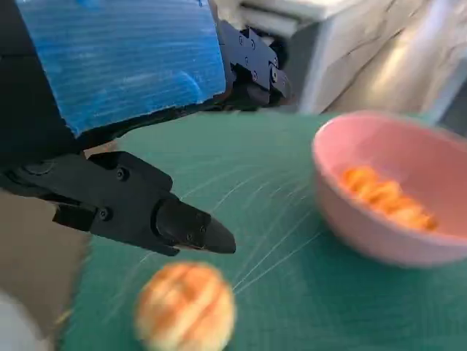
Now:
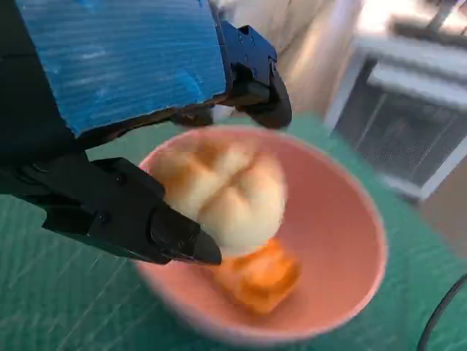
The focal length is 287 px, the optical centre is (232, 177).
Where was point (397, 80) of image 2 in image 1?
out of view
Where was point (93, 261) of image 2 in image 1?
[256, 205]
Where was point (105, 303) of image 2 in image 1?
[271, 233]
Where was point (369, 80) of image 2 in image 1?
out of view
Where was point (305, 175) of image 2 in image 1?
[431, 155]
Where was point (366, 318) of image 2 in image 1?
out of view
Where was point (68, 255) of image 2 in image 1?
[238, 199]
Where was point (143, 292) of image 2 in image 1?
[296, 231]
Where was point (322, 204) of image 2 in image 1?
[447, 180]
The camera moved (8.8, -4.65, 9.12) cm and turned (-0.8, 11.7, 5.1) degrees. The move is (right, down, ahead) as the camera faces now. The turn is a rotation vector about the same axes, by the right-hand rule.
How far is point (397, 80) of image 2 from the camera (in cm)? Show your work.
In image 1: out of view, so can't triangulate
Depth by eye ~ 86.9 cm
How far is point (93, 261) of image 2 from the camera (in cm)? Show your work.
In image 1: (256, 205)
Lens distortion: small
Corrected for the turn = (256, 205) rotated by (0.8, -11.7, -5.1) degrees = (199, 201)
Parallax in x = 199 - 93 = 106 px
Pixels from centre = 199 - 232 = -33 px
Depth = (focal length * move right - pixels from centre * move ahead) / parallax = (287 * 8.8 - (-33) * 9.12) / 106 = (2525.6 - (-300.96)) / 106 = 2826.56 / 106 = 26.7 cm
